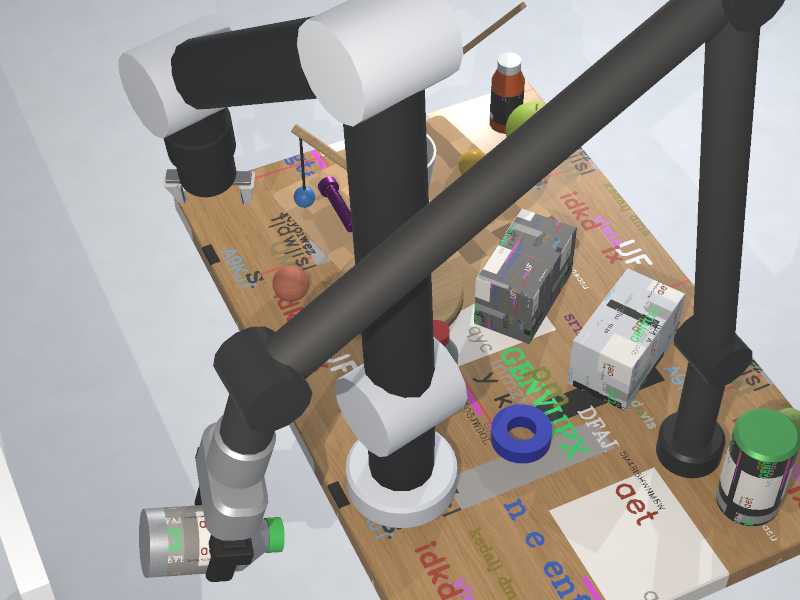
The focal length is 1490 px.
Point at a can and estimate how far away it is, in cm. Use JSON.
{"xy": [757, 466], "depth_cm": 146.5}
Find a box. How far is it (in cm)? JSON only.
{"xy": [524, 275], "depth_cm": 167.4}
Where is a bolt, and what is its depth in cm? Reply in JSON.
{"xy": [336, 200], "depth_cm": 184.1}
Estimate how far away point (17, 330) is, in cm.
266.8
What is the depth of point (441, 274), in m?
1.76
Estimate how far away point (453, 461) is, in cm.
156.0
